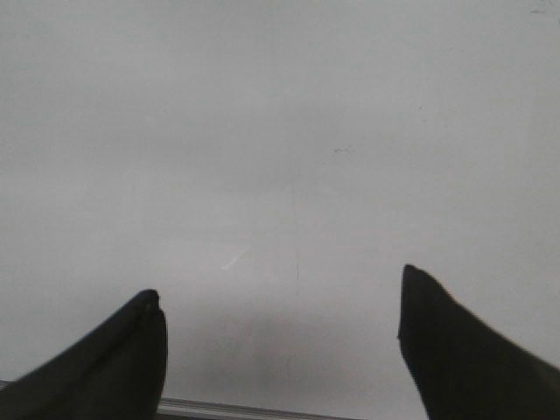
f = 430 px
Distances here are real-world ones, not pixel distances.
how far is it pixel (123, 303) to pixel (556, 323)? about 12.9 inches
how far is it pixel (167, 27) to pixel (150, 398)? about 8.3 inches
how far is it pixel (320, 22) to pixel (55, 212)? about 8.8 inches
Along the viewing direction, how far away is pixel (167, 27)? about 9.9 inches
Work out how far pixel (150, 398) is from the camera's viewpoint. about 4.0 inches
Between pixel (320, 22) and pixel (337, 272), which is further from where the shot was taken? pixel (337, 272)
